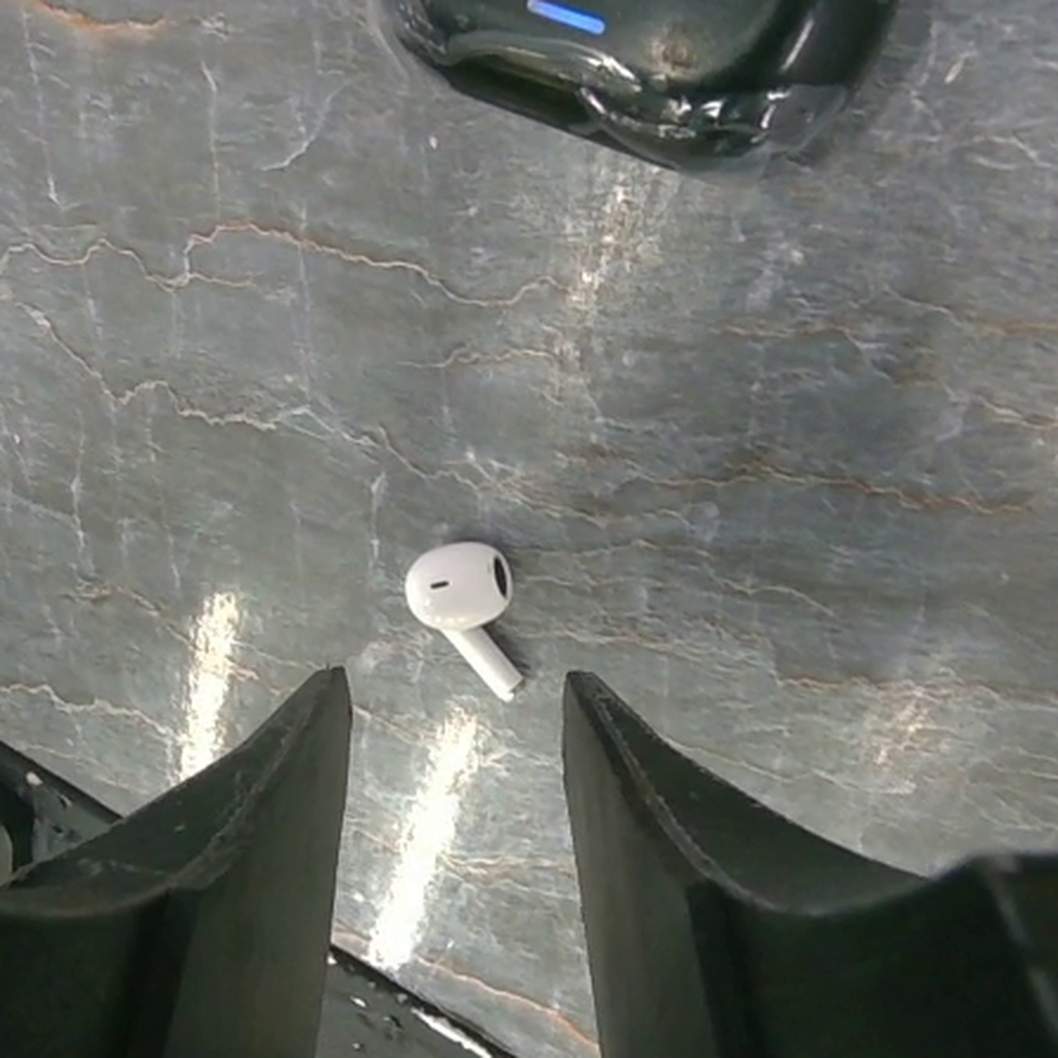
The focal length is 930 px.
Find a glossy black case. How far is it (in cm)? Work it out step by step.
Location: (687, 79)
Edge pixels: (450, 80), (860, 80)
Apparent size = 860 − 450 = 410 px
True size ≈ 5.0 cm
Depth = focal length × true size ÷ apparent size = 930 × 5.0 ÷ 410 = 11.3 cm
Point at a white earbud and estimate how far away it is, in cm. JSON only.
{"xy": [455, 583], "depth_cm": 15.9}
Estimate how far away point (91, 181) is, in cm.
17.3
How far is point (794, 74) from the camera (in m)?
0.103
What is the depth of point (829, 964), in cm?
4.7
